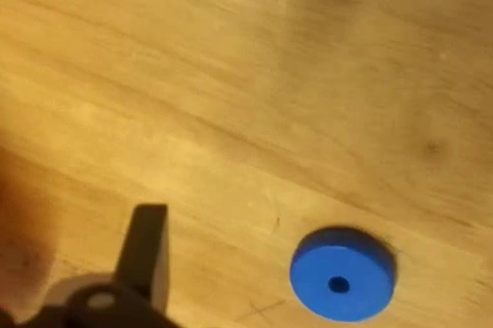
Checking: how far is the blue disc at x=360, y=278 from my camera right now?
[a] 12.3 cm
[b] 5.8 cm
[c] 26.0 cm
c
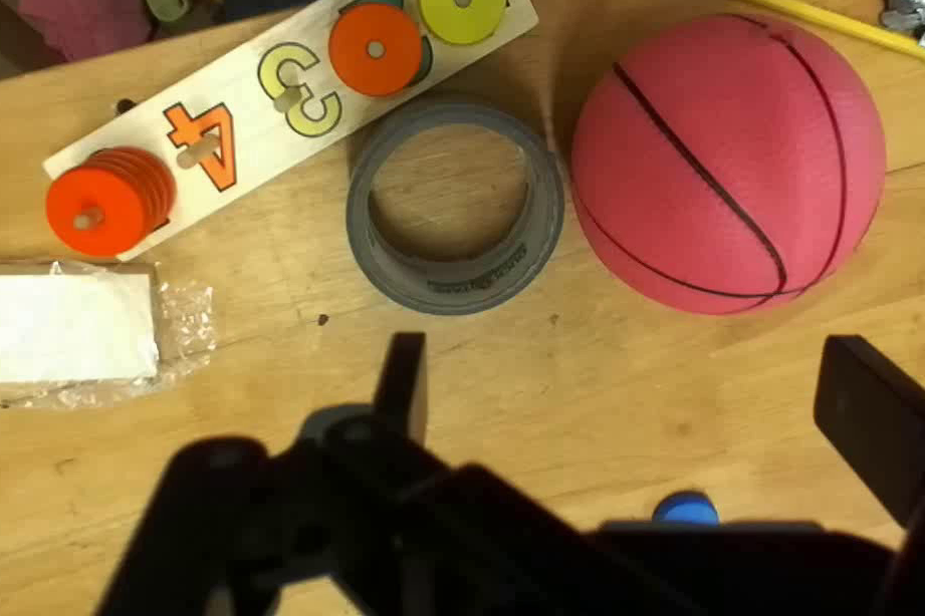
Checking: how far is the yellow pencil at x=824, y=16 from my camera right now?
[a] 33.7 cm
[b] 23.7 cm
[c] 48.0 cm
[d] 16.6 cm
a
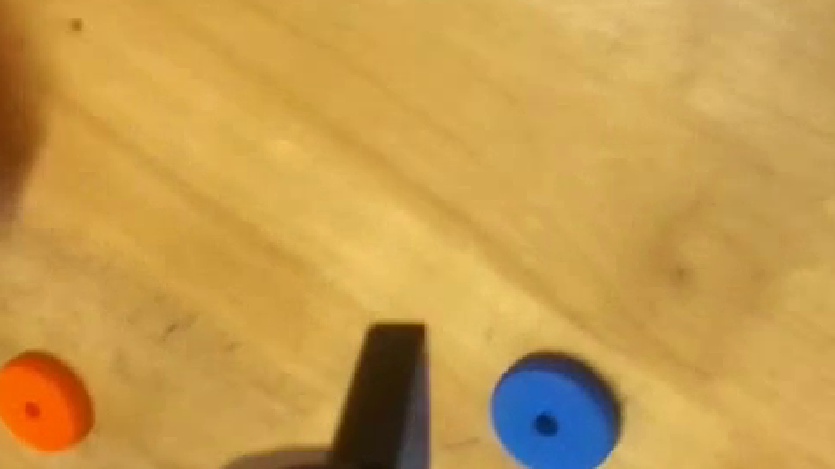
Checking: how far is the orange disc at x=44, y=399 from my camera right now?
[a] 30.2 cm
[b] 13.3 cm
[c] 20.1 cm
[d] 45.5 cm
d
